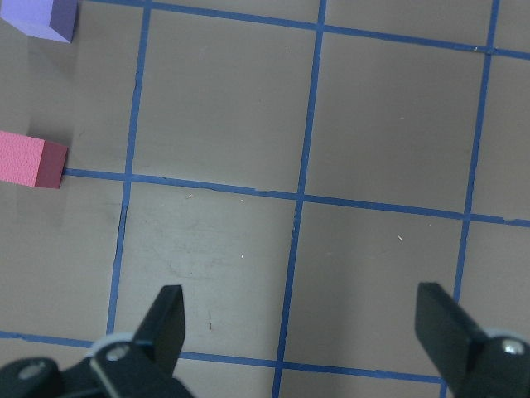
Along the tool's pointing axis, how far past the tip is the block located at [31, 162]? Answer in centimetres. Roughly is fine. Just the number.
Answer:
31
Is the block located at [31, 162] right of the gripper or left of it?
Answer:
left
